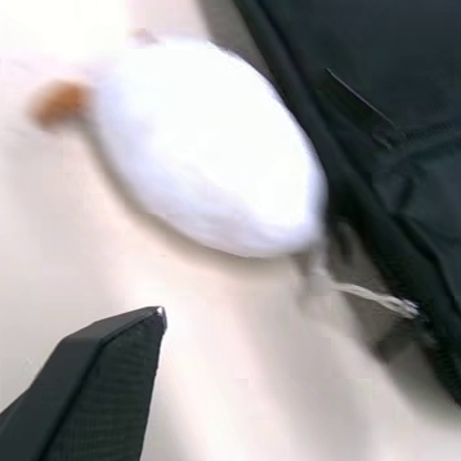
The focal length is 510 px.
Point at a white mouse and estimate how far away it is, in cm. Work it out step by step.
Position in the image: (205, 144)
Endpoints: (139, 202), (282, 104)
Apparent span = sqrt((282 - 139)^2 + (202 - 104)^2) = 173 px
Actual span ≈ 5.9 cm
Distance = focal length * actual span / apparent span = 510 * 5.9 / 173 = 17.4 cm
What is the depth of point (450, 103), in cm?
17.3
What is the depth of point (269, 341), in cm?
15.3
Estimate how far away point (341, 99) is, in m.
0.17
